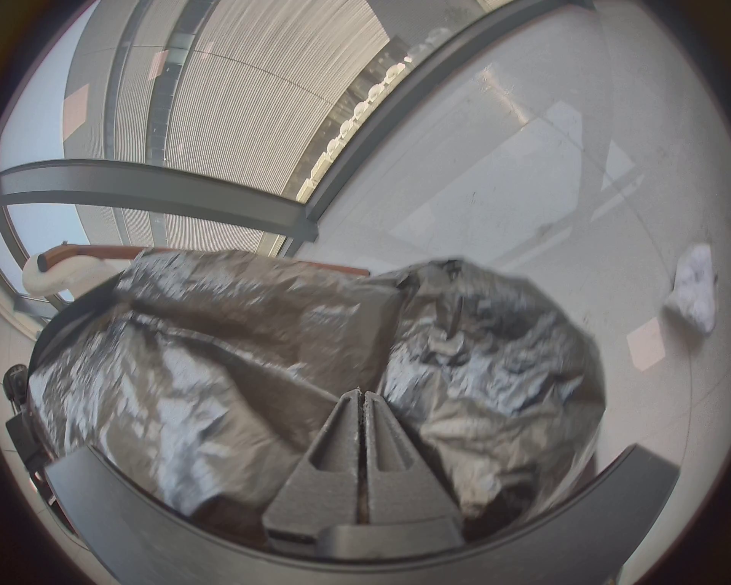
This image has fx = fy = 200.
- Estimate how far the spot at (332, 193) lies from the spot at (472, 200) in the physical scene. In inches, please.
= 21.5
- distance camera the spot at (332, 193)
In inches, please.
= 28.2
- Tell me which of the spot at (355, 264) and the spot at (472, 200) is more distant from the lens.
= spot at (355, 264)
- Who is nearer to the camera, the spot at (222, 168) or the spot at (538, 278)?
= spot at (538, 278)
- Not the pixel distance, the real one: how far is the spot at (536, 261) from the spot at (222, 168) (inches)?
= 38.3
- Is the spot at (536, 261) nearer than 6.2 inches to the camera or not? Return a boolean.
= False
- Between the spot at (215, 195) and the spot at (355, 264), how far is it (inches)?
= 22.9
